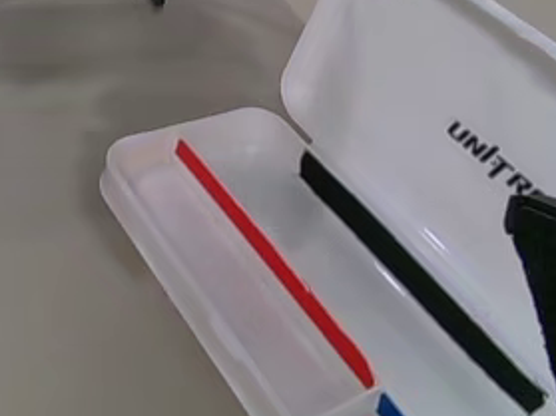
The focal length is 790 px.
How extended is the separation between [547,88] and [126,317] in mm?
159

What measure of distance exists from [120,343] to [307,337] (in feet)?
0.21

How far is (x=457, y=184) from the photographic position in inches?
11.64

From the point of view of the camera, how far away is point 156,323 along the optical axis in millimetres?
264

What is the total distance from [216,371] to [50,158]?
119 mm

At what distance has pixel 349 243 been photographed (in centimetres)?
32.5

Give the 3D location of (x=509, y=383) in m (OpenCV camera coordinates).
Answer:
(0.077, 0.059, 0.281)

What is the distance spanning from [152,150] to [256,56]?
125 millimetres

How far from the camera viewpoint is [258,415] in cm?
24.0

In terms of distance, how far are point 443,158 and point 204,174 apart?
0.09 metres

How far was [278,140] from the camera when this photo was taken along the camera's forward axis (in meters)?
0.35

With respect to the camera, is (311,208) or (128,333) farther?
(311,208)

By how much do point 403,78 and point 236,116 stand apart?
0.08 meters

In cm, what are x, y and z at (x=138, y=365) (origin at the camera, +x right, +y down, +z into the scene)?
(-4.5, 5.0, 24.9)

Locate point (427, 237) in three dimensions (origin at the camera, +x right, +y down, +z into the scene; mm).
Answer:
(55, 11, 302)

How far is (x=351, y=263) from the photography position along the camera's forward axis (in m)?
0.32

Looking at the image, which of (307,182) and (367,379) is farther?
(307,182)

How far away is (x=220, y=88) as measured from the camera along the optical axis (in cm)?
38.8

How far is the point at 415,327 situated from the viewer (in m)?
0.30

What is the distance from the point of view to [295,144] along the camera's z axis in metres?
0.35
